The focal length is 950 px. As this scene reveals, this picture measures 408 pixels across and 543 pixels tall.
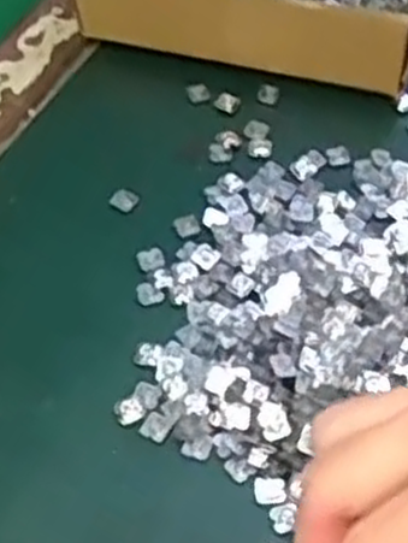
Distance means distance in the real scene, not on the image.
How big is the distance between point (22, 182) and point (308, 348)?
15.5 centimetres

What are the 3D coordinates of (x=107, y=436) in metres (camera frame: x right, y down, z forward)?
(-0.036, 0.062, 0.360)

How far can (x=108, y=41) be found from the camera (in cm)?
47.5

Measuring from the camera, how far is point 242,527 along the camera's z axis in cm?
33.6

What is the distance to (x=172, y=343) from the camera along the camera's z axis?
0.380 metres

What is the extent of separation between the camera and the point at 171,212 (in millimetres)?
420

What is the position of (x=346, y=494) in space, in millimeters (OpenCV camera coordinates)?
(42, 67, 279)

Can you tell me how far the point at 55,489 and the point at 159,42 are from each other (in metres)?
0.222

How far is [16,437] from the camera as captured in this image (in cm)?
36.1

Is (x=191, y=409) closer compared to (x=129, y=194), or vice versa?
(x=191, y=409)

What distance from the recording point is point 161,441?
1.175 ft

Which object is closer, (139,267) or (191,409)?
(191,409)

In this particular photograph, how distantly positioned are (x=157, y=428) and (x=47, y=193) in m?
0.127

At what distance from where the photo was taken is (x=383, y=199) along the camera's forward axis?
0.416 m

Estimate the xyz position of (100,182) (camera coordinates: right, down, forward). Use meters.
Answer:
(-0.045, -0.039, 0.432)

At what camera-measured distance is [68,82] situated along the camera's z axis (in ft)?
1.541

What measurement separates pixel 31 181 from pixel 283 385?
155mm

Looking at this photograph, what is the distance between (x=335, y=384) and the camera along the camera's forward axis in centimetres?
35.9

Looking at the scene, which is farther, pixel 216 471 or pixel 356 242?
pixel 356 242

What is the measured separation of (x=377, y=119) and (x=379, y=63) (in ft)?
0.089

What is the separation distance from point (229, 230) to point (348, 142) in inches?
2.98
